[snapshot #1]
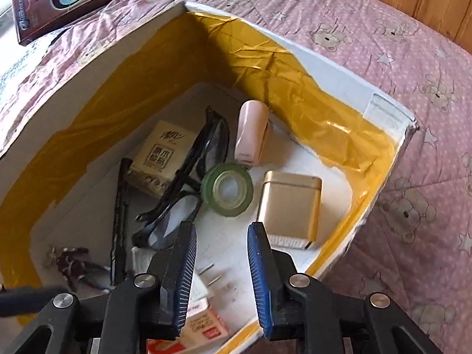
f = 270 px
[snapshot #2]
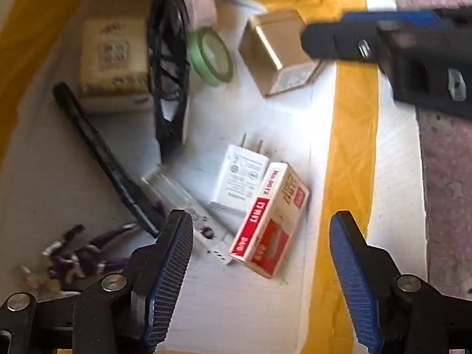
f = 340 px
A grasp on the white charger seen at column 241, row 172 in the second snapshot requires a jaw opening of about 2.7 centimetres.
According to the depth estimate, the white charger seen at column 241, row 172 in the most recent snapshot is 22.0 centimetres from the camera.
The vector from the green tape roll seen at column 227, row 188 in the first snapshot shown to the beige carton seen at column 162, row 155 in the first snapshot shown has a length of 7.3 centimetres.
